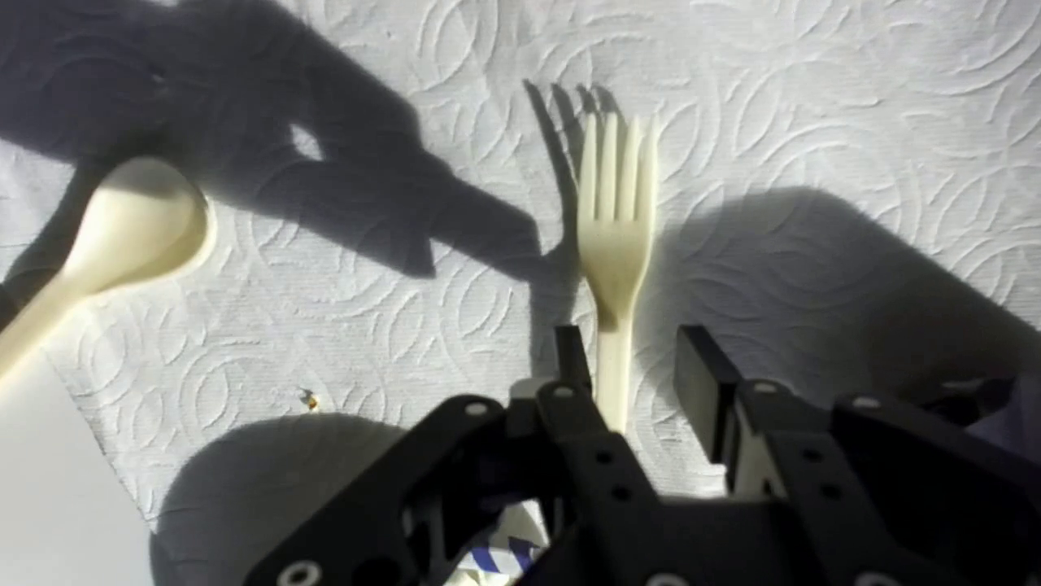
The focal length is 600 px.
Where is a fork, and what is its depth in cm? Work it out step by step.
Pixel: (616, 194)
Edges: (582, 270), (644, 275)
Apparent size = √((644 − 582)² + (275 − 270)²) = 62 px
Actual size ≈ 2.0 cm
Distance from the camera = focal length × actual size ÷ apparent size = 600 × 2.0 ÷ 62 = 19.4 cm
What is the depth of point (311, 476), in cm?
22.1
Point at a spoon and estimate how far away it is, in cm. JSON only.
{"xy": [142, 229], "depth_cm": 19.7}
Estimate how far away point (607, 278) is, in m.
0.191
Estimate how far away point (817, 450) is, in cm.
10.0
